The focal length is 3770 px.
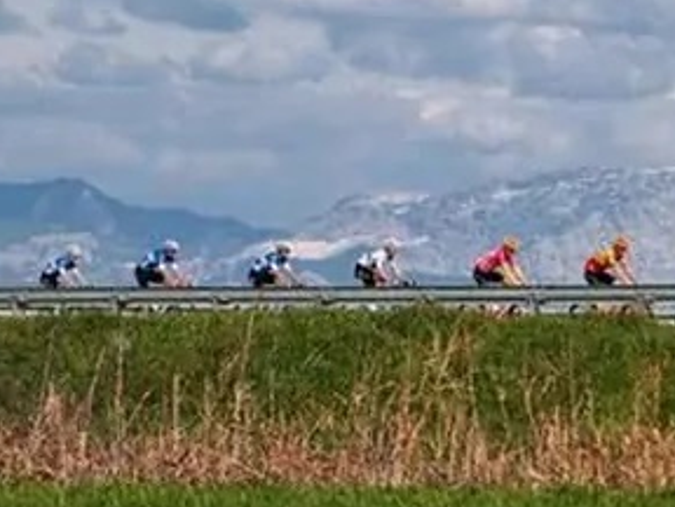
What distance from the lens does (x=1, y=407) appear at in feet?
175

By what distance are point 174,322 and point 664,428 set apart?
35.6 feet

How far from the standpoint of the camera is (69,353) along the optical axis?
183 ft

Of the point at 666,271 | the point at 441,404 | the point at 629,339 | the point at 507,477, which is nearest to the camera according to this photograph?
the point at 507,477

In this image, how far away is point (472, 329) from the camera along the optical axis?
55.0m

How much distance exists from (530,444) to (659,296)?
59.9ft

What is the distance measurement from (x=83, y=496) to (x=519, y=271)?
1437 inches

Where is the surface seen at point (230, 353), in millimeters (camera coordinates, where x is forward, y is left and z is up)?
(54879, 1552, -1450)

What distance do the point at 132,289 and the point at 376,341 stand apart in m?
12.2

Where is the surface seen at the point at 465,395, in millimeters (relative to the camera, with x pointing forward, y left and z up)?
(49758, -1682, -1868)

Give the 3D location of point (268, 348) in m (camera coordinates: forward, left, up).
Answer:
(54.98, 1.01, -1.38)

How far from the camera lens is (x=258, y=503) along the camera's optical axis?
30.4m

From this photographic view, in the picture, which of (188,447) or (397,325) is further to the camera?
(397,325)

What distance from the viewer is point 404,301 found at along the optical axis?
59.6 metres

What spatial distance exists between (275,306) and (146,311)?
311 centimetres

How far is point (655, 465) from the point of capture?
3685cm

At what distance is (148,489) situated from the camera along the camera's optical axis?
33.4 metres

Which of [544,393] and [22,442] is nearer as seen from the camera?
[22,442]

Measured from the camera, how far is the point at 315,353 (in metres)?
54.7

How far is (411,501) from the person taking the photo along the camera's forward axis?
30.5 m

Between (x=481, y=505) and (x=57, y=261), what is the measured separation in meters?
48.0

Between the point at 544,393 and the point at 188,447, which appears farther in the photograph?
the point at 544,393

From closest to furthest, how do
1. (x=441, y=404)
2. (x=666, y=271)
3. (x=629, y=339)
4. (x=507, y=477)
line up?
(x=507, y=477) → (x=441, y=404) → (x=629, y=339) → (x=666, y=271)
